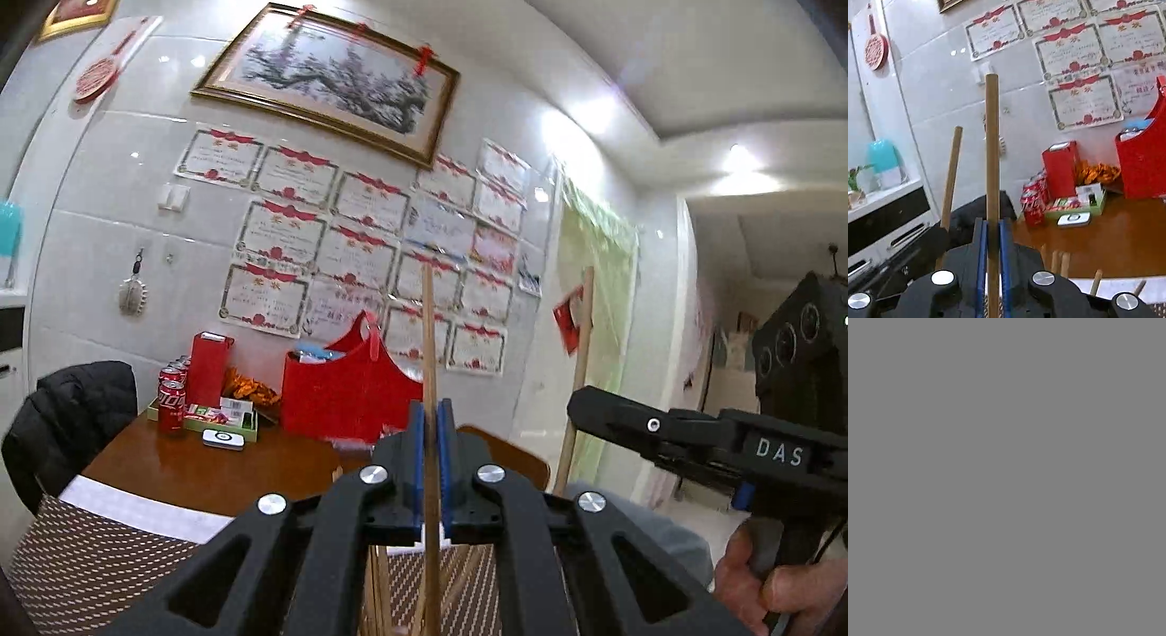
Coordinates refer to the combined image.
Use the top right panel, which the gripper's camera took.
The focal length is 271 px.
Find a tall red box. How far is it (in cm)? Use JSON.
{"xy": [1060, 162], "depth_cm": 96.5}
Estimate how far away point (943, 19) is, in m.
1.21
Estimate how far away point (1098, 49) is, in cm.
91.1
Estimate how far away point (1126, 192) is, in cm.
82.3
